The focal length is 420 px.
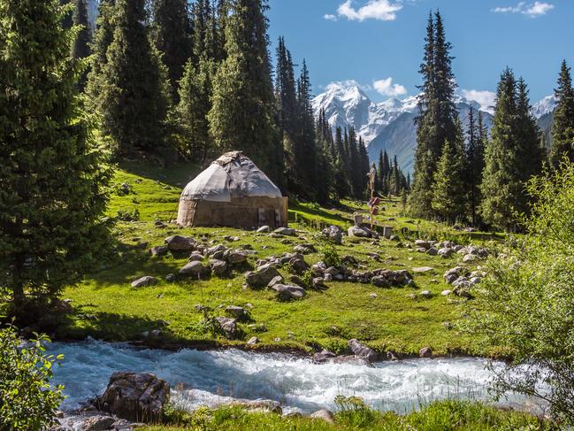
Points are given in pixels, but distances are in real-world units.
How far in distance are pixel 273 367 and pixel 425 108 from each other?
55.4 m

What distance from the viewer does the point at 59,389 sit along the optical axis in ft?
18.8

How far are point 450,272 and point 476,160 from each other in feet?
127

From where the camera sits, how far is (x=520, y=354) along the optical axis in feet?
26.8

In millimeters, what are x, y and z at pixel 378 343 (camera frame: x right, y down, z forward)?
(2948, 4150, 13750)

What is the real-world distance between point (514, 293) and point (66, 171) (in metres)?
13.1

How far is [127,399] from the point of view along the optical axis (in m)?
8.45

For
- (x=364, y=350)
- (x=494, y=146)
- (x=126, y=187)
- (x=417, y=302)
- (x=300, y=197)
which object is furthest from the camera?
(x=300, y=197)

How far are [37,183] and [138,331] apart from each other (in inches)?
224

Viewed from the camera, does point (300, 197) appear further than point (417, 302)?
Yes

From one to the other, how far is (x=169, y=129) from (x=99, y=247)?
3891 centimetres

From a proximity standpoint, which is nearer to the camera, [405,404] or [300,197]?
[405,404]

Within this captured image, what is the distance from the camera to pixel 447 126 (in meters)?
55.3

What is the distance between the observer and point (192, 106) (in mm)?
53000

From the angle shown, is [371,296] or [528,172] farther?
[528,172]

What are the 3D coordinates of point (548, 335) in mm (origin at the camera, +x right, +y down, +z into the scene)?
(4474, 2056, 7262)

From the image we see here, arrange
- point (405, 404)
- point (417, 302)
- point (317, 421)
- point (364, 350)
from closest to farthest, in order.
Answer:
point (317, 421)
point (405, 404)
point (364, 350)
point (417, 302)

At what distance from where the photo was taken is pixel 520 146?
4366cm

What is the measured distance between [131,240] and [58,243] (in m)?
10.6

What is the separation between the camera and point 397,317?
1571cm

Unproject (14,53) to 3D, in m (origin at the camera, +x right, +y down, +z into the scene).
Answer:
(-8.38, -4.98, 13.07)

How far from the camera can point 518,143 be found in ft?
144

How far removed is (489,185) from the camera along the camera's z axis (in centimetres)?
4416
